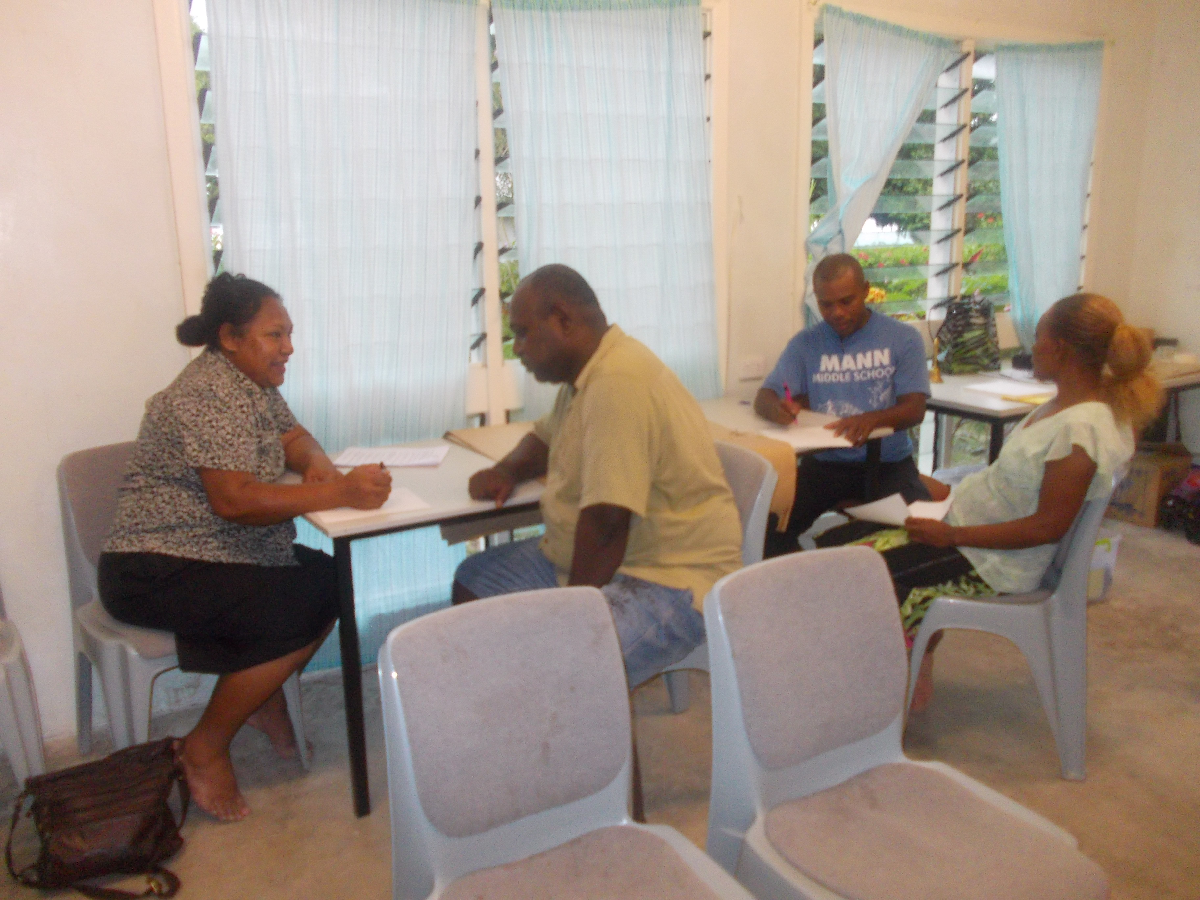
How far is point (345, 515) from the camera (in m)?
2.158
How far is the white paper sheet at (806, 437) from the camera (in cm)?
284.6
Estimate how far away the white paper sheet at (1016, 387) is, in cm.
356.4
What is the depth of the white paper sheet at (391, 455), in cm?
268.4
